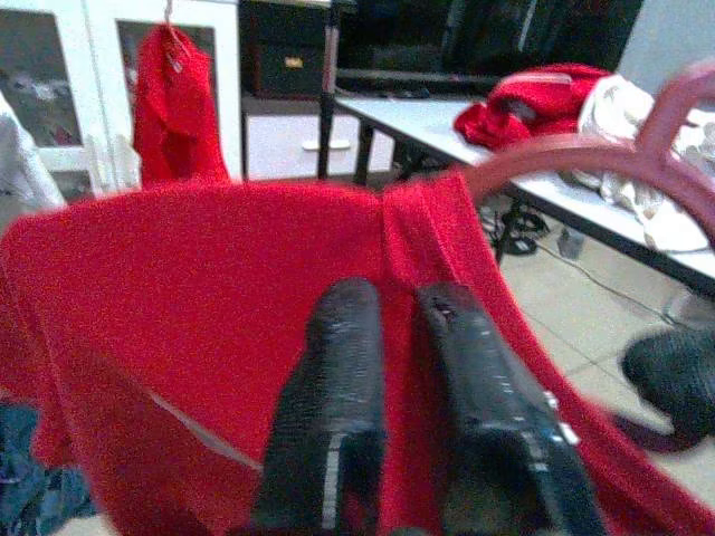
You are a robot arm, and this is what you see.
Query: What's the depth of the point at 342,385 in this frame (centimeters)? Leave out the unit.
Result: 6.1
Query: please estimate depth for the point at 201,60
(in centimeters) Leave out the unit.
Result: 72.3
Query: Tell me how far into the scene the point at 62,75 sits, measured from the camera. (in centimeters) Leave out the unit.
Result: 115.2
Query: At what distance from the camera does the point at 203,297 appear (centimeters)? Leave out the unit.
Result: 12.2
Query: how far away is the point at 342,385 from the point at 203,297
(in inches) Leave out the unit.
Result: 2.9
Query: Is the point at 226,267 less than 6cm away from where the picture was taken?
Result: No.
